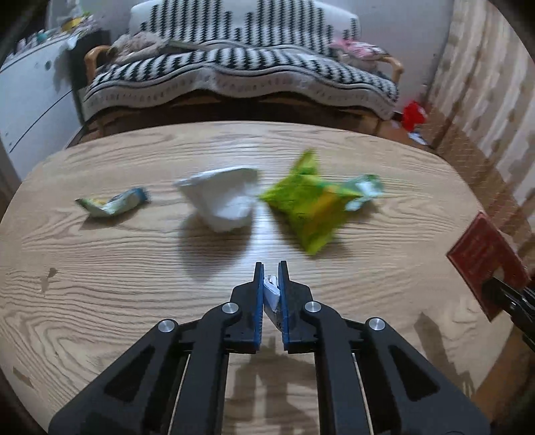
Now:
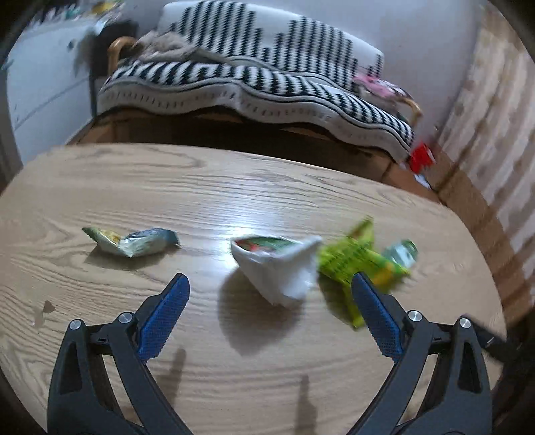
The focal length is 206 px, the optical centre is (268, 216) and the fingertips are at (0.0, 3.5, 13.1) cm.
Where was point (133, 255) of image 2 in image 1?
[114, 212]
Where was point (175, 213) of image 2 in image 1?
[150, 177]
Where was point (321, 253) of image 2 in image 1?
[275, 188]
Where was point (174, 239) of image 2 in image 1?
[146, 194]
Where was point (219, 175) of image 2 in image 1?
[188, 142]
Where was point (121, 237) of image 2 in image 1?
[106, 201]
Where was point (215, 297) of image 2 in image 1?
[176, 235]
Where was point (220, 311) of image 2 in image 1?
[179, 245]
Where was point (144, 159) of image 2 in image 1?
[125, 144]
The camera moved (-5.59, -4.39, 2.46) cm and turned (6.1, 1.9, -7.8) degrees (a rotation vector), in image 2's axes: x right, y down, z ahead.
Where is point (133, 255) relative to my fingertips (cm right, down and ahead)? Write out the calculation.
In image 1: (114, 212)
Lens distortion: too large to triangulate
Depth ≈ 15.5 cm
Right of the camera ≈ -12.2 cm
Down from the camera ≈ 3.5 cm
Offset = (right, down, depth) - fingertips = (-12.2, 3.5, 15.5) - (0.0, 3.5, 13.1) = (-12.2, 0.0, 2.4) cm
Between the fingers? no
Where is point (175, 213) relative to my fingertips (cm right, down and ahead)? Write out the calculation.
In image 1: (150, 177)
Lens distortion: too large to triangulate
Depth ≈ 21.4 cm
Right of the camera ≈ -10.4 cm
Down from the camera ≈ -0.3 cm
Offset = (right, down, depth) - fingertips = (-10.4, -0.3, 21.4) - (0.0, 3.5, 13.1) = (-10.4, -3.8, 8.3) cm
Between the fingers? no
